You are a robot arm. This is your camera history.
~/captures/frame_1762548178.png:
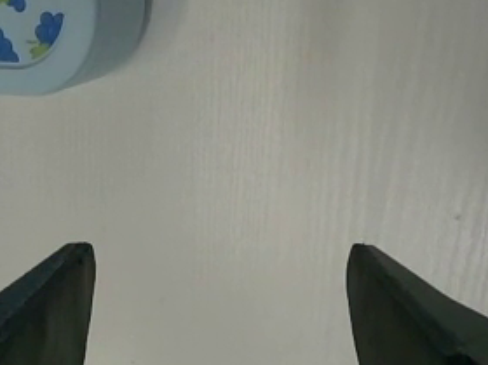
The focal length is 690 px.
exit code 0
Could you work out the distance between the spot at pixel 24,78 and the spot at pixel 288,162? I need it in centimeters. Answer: 11.7 cm
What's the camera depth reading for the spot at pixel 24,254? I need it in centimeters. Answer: 37.5 cm
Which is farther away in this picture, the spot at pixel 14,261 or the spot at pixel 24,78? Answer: the spot at pixel 14,261
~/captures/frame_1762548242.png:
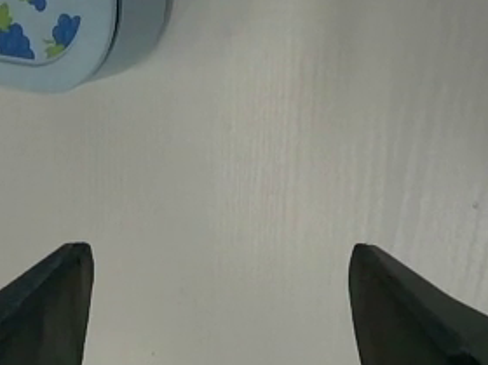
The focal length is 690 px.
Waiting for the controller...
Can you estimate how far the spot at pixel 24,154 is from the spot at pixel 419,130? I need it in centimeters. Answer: 21.0 cm
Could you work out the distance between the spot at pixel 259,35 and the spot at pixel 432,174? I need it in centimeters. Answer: 9.5 cm
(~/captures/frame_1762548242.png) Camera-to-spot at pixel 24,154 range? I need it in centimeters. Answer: 36.9 cm
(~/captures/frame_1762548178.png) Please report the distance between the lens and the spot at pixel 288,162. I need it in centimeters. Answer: 29.9 cm
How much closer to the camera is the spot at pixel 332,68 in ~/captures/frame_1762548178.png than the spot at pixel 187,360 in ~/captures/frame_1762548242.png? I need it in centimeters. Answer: 8.3 cm
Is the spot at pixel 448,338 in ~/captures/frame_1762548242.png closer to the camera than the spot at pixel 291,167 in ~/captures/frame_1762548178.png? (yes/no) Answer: yes
